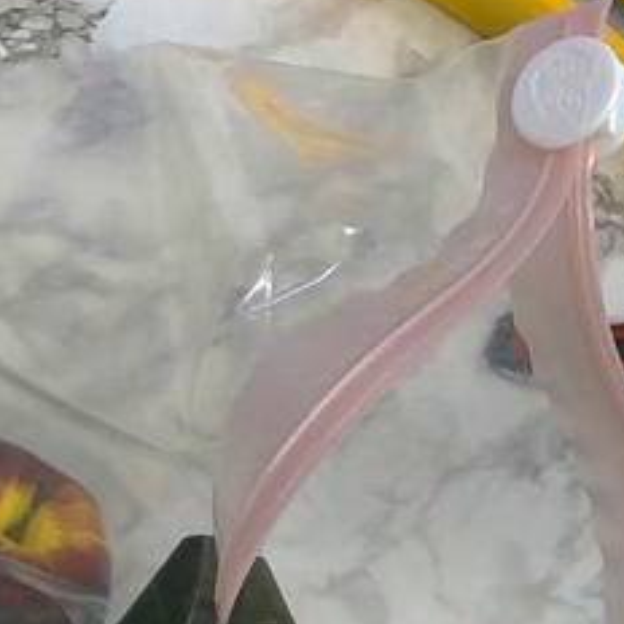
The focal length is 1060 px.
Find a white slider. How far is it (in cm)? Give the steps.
Pixel: (574, 95)
Edges: (570, 147), (588, 36)
Span in the image = √((588 − 570)² + (147 − 36)²) = 112 px
True span ≈ 1.5 cm
Depth = focal length × true span / span in the image = 1060 × 1.5 / 112 = 14.2 cm
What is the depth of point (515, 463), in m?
0.573
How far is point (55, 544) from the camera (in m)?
0.289
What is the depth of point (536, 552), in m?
0.582
